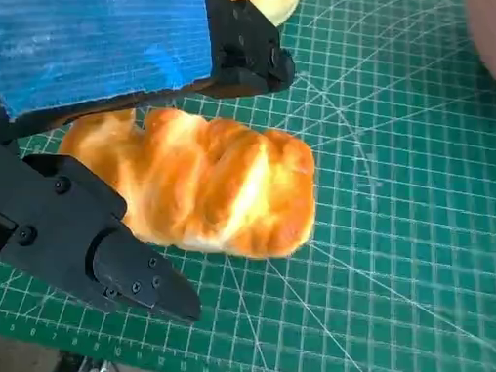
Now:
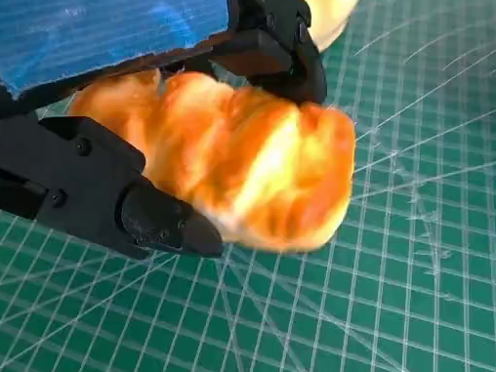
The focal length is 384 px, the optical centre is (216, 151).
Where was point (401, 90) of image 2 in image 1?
[345, 56]
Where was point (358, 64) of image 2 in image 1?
[311, 33]
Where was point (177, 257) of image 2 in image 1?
hidden
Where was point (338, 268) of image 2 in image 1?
hidden
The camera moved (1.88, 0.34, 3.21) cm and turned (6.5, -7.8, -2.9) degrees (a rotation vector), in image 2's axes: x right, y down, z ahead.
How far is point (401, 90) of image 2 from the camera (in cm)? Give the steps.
Same point in image 1: (345, 56)
Lens distortion: small
Without the rotation = (345, 56) rotated by (-6.5, 7.8, 2.9) degrees = (407, 105)
Shift in y = 105 − 90 = 15 px
Pixels from centre = 105 − 151 = -46 px
Depth = (focal length × move down − pixels from centre × move ahead) / shift = (384 × 0.34 − (-46) × 3.21) / 15 = (130.56 − (-147.66)) / 15 = 278.22 / 15 = 18.5 cm
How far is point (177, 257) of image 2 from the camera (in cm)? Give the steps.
Same point in image 1: hidden, so can't triangulate
Depth by eye ≈ 15.2 cm
